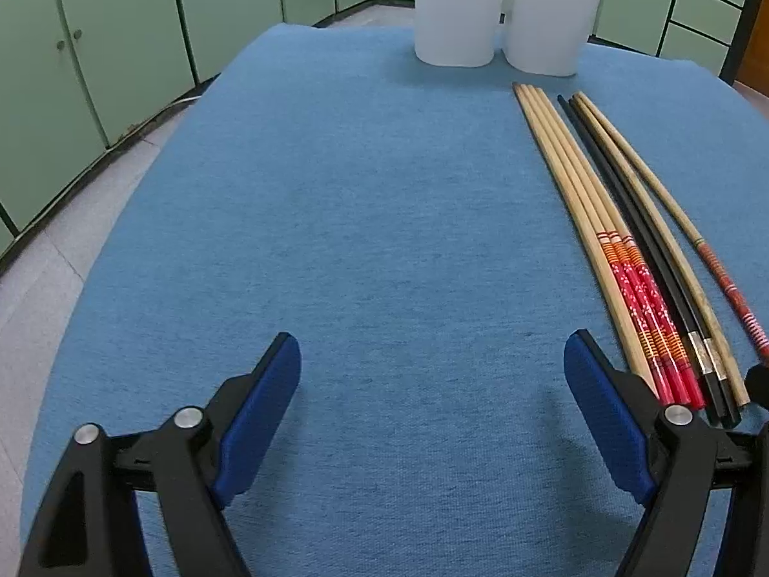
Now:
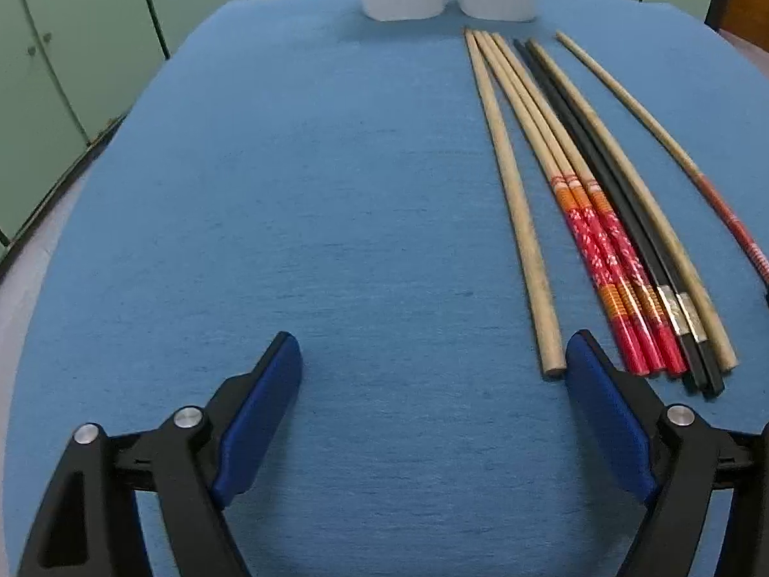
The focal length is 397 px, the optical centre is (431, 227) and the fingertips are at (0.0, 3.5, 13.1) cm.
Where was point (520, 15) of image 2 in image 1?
[562, 70]
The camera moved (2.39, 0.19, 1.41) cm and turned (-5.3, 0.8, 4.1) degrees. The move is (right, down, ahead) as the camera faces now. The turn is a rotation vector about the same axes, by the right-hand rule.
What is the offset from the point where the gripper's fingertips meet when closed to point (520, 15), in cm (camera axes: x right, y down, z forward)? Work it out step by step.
Same point in image 1: (562, 70)
Lens distortion: significant, but it mostly cancels in the depth
With the camera's turn undone = (562, 70) rotated by (5.3, -0.8, -4.1) degrees = (548, 17)
Shift in x = 548 - 520 = 28 px
Pixels from centre = 548 - 431 = 117 px
Depth = (focal length * move right - pixels from centre * move ahead) / shift = (397 * 2.39 - 117 * 1.41) / 28 = (948.83 - 164.97) / 28 = 783.86 / 28 = 28.0 cm
Right of the camera: about 7.1 cm
Down from the camera: about -17.1 cm
From the fingertips = (right, down, depth) - fingertips = (7.1, -17.1, 28.0) - (0.0, 3.5, 13.1) = (7.1, -20.6, 14.9) cm
Between the fingers? no
